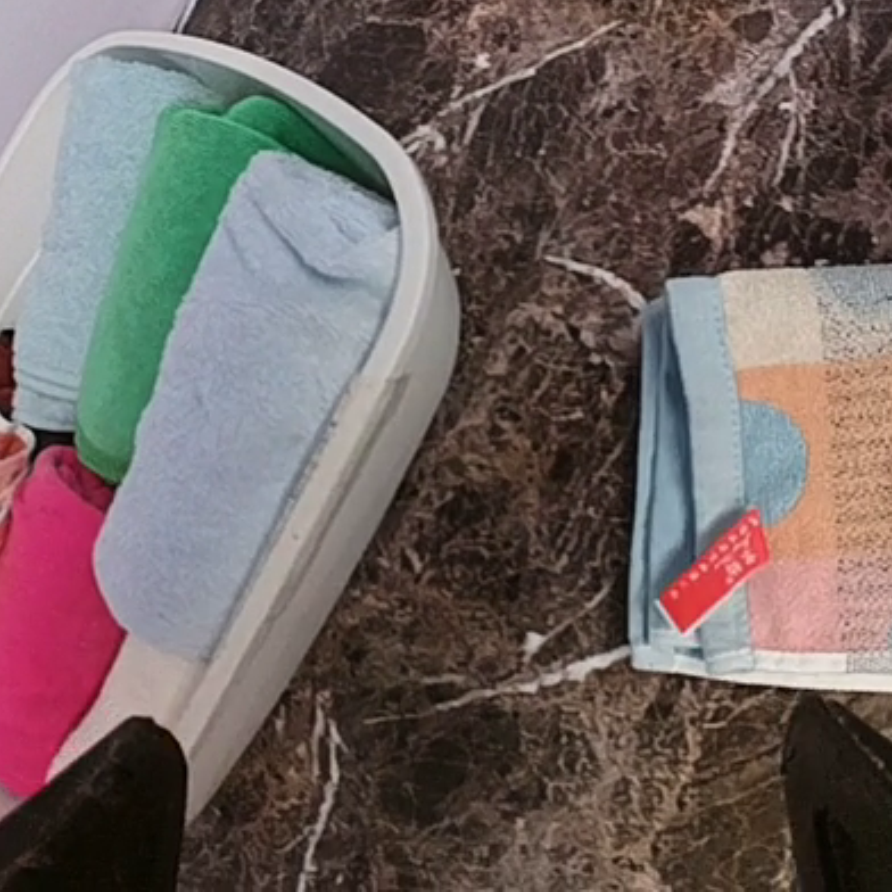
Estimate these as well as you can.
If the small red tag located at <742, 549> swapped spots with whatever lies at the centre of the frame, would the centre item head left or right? right
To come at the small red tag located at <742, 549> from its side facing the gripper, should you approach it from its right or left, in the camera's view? left
